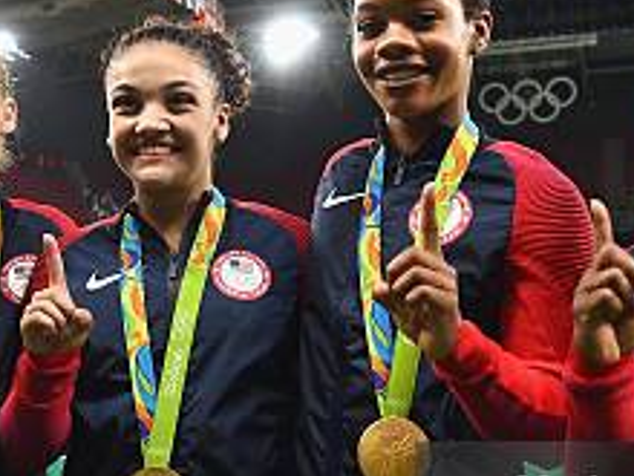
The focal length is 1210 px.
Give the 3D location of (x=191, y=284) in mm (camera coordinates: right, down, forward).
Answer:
(-202, 75, 1936)

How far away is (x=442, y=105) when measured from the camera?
75.0 inches

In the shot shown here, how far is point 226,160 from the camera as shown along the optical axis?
22.0 meters

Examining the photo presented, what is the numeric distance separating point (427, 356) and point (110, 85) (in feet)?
2.56

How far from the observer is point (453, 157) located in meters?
1.88

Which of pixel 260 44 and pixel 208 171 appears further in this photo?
pixel 260 44

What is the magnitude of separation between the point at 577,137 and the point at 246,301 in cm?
1980

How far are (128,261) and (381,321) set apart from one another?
1.56 feet

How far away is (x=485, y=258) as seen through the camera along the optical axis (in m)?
1.81

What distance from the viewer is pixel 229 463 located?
1813 millimetres

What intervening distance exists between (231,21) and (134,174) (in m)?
15.6

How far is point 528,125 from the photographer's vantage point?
20.8 metres

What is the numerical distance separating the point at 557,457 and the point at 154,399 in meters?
0.62

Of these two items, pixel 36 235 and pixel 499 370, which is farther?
pixel 36 235

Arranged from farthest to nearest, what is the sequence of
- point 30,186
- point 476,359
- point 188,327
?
1. point 30,186
2. point 188,327
3. point 476,359

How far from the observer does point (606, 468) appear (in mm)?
1621

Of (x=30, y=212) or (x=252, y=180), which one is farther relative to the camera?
(x=252, y=180)

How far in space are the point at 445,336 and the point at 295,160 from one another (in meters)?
20.3

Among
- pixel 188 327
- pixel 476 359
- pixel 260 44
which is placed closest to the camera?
pixel 476 359

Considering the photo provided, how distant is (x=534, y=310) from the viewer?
1793 mm

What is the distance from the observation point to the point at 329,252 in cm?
192

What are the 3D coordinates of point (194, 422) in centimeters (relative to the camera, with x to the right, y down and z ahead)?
(-19, 28, 183)

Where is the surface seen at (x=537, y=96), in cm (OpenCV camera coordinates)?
(362, -231, 2047)
